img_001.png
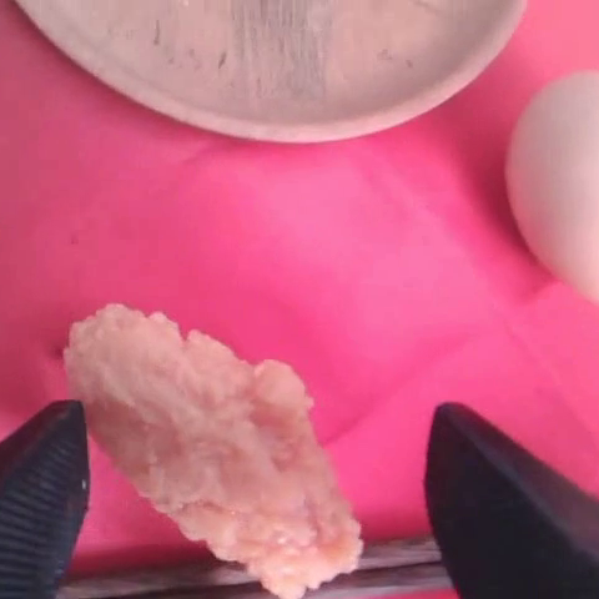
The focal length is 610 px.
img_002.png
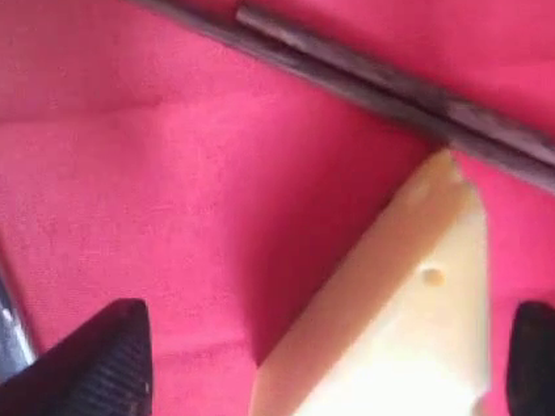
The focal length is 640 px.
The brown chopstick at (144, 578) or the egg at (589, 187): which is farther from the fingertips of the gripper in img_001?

the egg

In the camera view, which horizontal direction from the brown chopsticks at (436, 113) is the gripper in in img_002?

left

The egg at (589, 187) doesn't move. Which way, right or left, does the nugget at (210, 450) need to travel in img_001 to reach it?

right

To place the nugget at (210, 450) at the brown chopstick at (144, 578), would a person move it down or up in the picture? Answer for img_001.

down

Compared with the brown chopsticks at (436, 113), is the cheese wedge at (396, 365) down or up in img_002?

down

